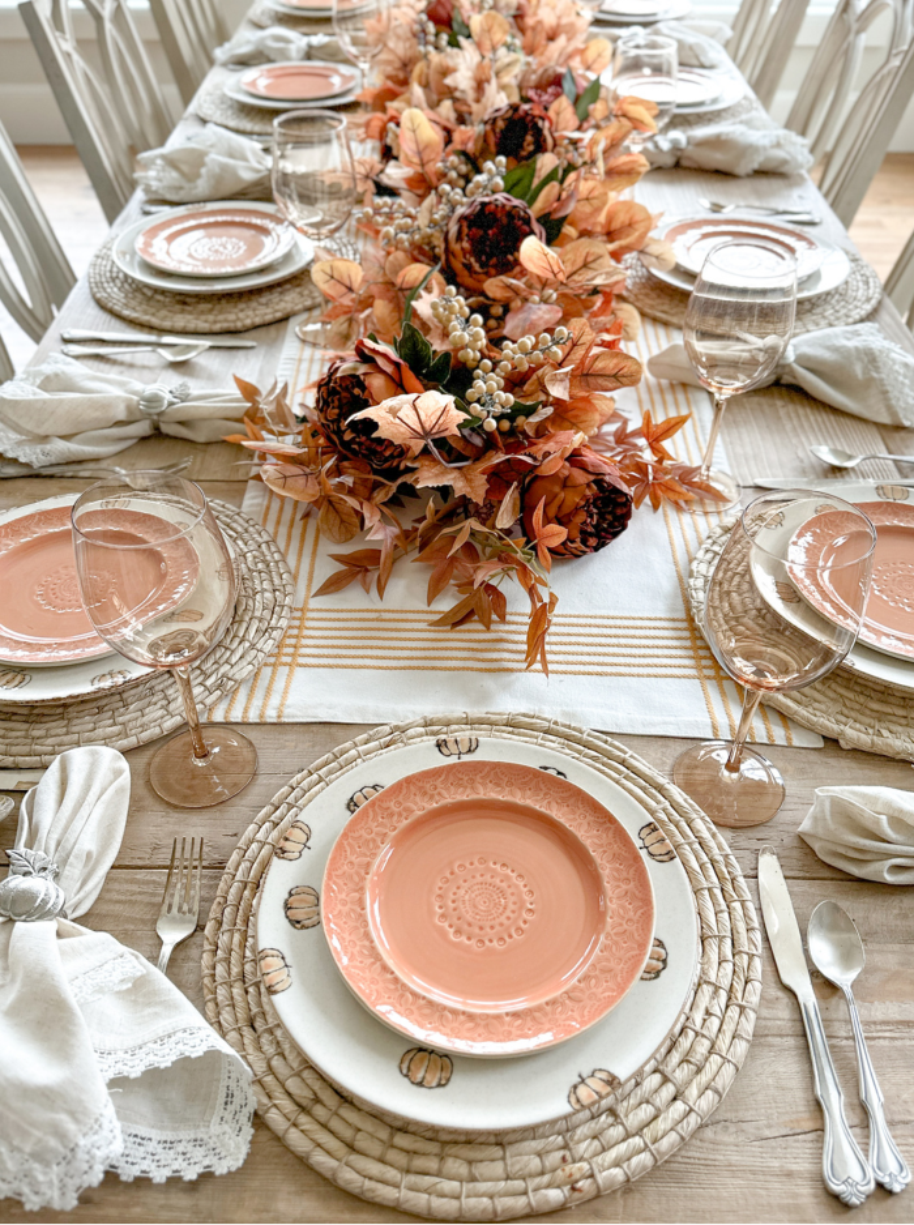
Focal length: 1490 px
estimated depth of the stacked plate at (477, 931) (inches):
38
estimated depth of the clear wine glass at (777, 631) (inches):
40
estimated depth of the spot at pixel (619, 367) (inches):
48
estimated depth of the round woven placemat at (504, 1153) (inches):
34
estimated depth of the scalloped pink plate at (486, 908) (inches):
38
